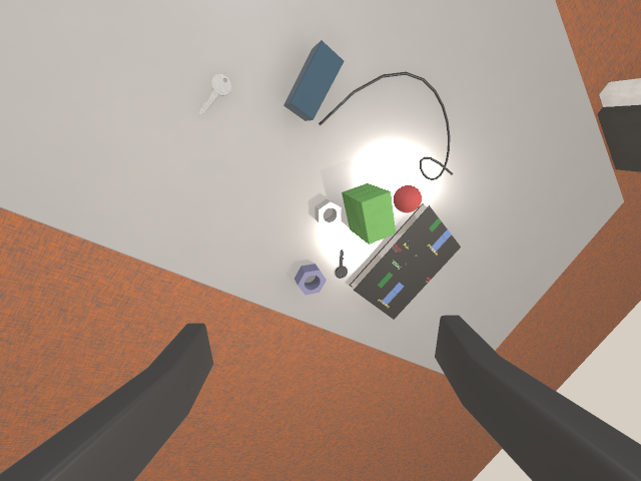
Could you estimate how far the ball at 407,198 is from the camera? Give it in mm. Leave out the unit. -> 356
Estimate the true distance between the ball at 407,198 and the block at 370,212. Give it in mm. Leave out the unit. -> 76
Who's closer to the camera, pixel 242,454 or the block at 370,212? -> block at 370,212
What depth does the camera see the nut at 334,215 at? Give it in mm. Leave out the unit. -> 357
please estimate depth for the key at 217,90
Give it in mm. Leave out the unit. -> 263
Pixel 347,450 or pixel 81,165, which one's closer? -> pixel 81,165
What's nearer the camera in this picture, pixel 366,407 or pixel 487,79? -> pixel 487,79
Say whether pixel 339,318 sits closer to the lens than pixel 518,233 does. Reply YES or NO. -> YES
